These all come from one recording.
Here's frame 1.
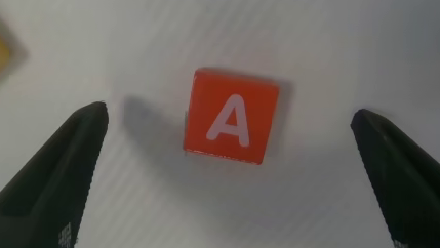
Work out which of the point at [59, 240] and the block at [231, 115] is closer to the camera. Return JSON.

{"value": "point at [59, 240]"}

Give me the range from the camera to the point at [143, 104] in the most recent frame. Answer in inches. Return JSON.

{"value_in": 5.3}

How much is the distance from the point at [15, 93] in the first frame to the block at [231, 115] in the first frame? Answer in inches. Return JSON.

{"value_in": 3.6}

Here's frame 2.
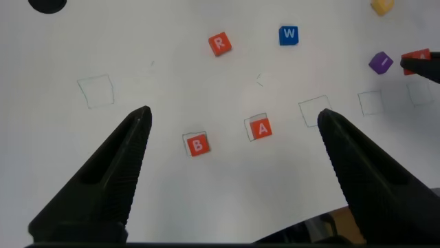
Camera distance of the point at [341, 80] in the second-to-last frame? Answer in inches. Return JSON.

{"value_in": 5.1}

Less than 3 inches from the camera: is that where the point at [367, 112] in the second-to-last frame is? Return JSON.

{"value": false}

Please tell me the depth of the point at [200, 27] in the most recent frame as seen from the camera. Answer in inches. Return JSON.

{"value_in": 15.2}

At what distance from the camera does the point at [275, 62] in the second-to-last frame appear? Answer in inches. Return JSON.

{"value_in": 5.1}

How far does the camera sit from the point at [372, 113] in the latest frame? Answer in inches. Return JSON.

{"value_in": 16.7}

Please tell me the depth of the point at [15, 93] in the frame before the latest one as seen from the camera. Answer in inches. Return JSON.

{"value_in": 5.3}

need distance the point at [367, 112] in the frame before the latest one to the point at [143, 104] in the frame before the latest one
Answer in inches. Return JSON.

{"value_in": 3.4}

